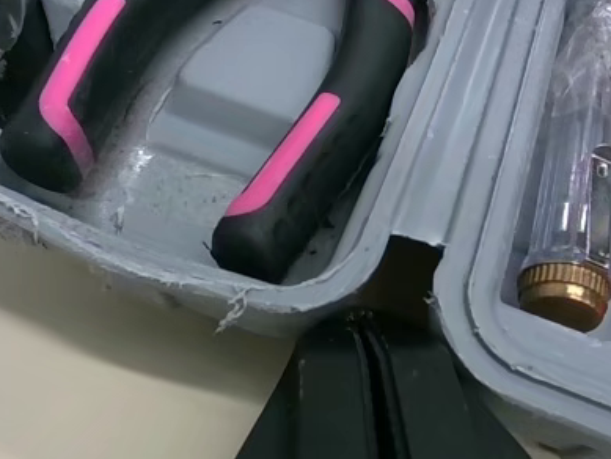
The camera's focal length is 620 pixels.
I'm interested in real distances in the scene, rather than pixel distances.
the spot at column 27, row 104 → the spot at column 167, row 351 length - 43 mm
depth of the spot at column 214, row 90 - 105 mm
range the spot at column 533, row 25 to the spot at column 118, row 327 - 88 mm
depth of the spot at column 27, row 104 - 94 mm
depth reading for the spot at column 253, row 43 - 112 mm
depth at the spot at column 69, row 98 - 95 mm
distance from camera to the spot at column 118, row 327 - 100 mm
